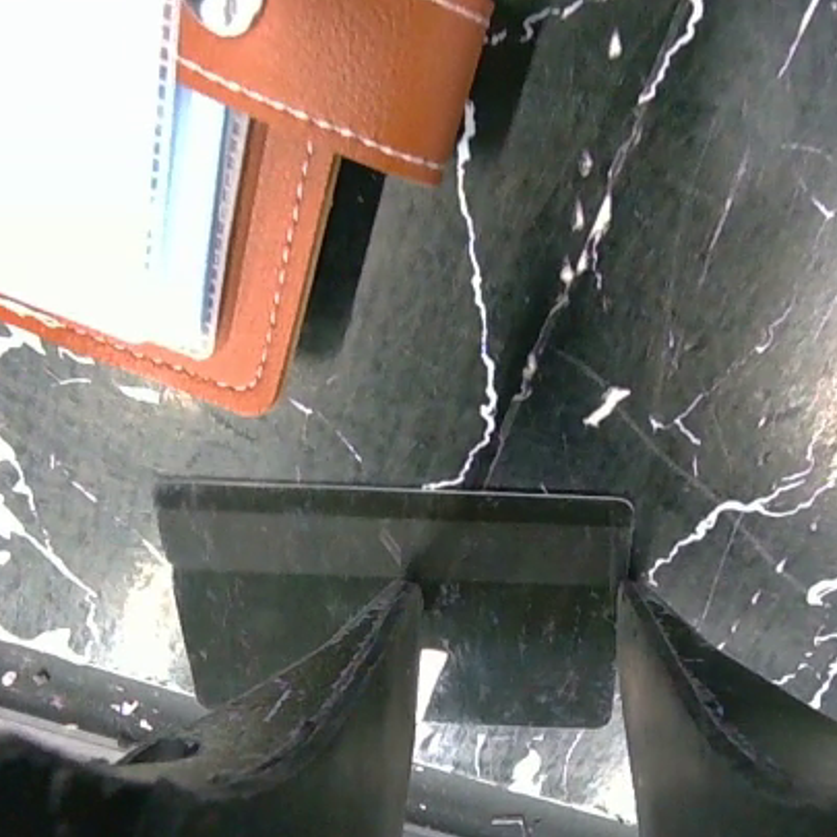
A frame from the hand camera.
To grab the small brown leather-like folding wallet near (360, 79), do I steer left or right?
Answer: left
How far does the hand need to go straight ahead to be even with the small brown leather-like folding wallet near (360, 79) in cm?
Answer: 1.4 cm
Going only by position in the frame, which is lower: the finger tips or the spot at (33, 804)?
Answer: the spot at (33, 804)
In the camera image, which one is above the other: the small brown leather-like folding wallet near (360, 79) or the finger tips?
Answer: the small brown leather-like folding wallet near (360, 79)
